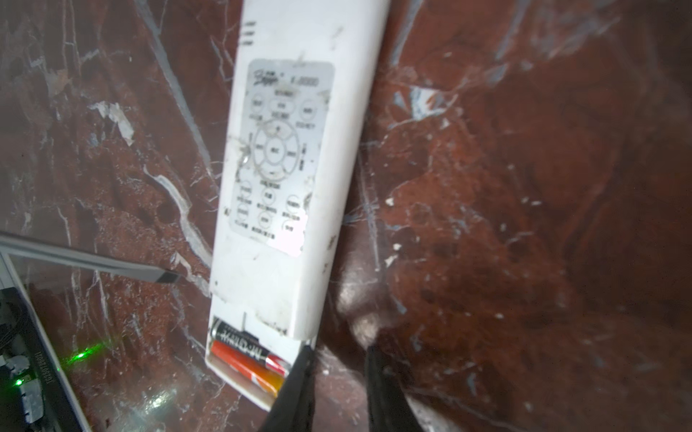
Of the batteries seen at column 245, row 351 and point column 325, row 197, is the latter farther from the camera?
no
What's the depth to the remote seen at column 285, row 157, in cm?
8.3 cm
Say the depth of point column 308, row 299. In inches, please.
3.4 in
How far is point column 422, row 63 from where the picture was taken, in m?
0.081 m
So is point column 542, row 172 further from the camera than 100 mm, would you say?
no
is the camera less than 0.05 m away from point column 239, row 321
no
